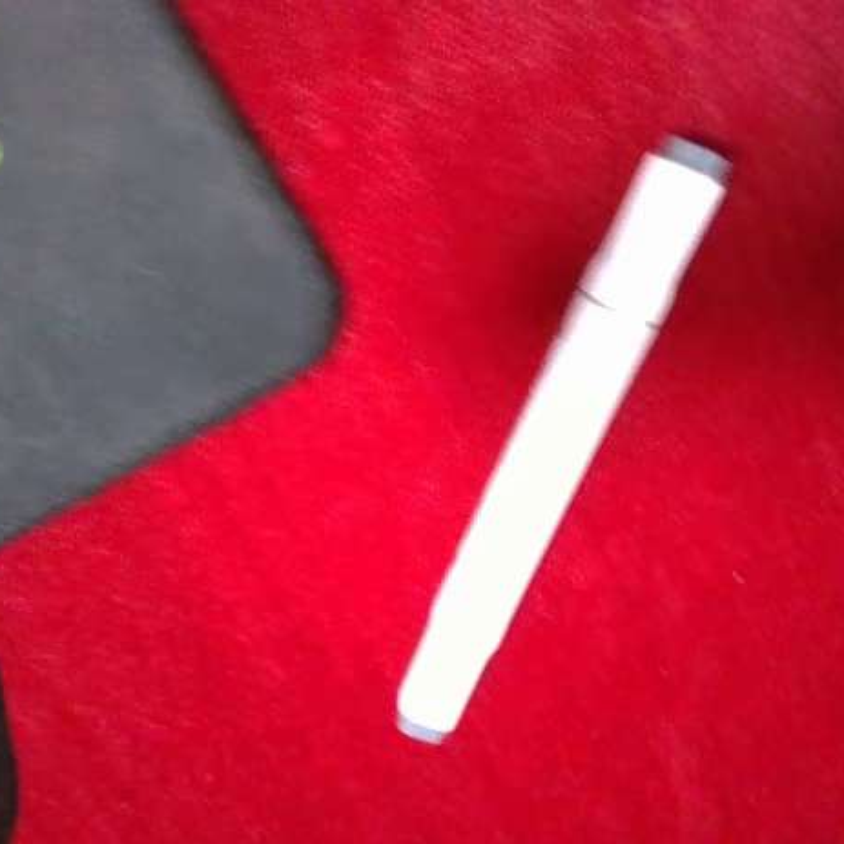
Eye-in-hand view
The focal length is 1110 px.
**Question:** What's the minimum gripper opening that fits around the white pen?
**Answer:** 0.019 m

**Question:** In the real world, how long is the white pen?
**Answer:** 0.152 m

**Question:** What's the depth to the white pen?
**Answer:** 0.248 m

